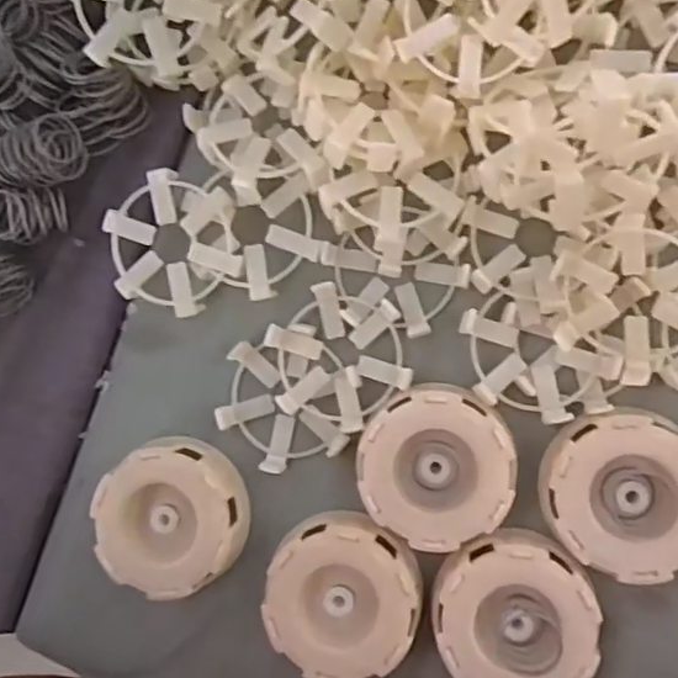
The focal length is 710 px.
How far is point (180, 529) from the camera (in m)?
0.28
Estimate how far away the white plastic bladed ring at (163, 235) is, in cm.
29.7
